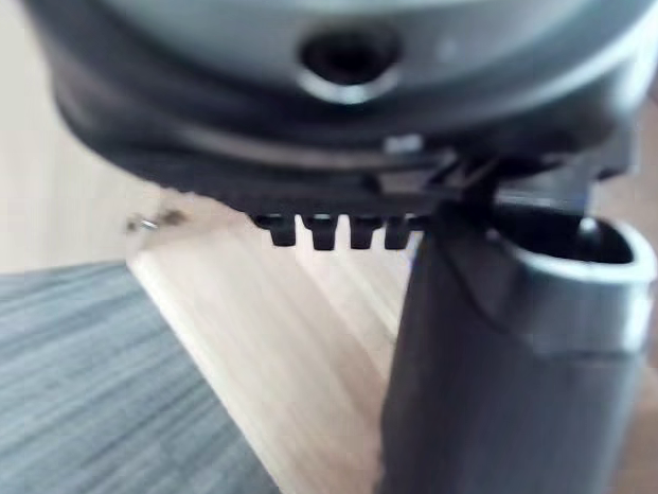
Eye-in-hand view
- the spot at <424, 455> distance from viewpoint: 2 inches.
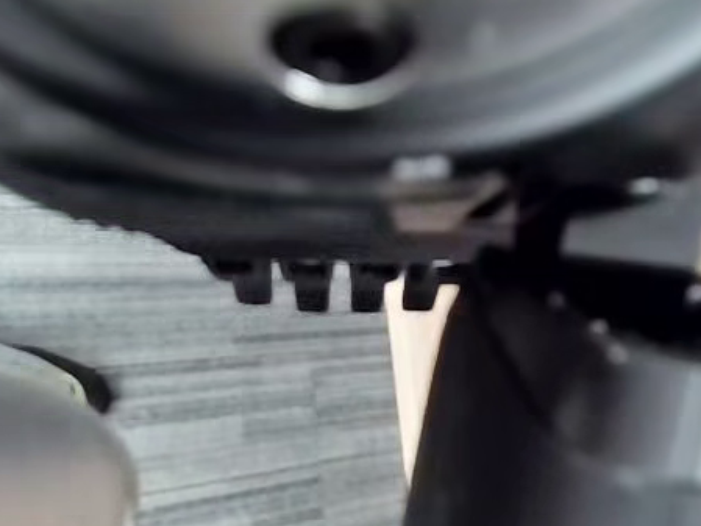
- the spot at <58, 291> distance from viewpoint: 20 inches.
